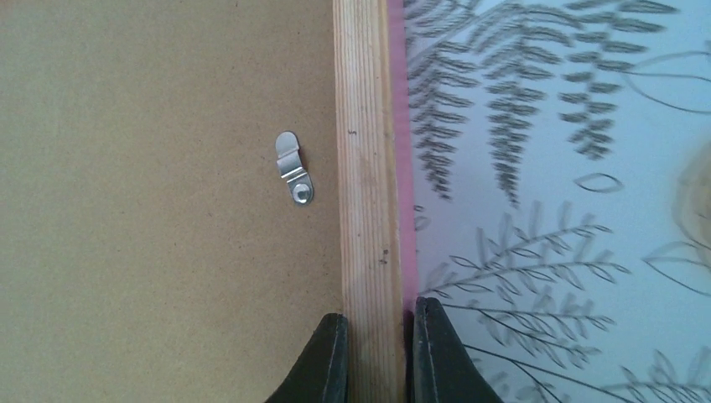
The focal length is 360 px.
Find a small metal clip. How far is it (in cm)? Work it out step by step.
Position in the image: (292, 171)
Endpoints: (280, 134), (304, 204)
Size in the image = √((304 − 280)² + (204 − 134)²) = 74 px
Real size ≈ 2.4 cm
Depth = focal length × real size / size in the image = 360 × 2.4 / 74 = 11.7 cm
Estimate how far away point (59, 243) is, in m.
0.151
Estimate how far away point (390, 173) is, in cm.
9.3
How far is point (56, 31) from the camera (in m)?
0.164
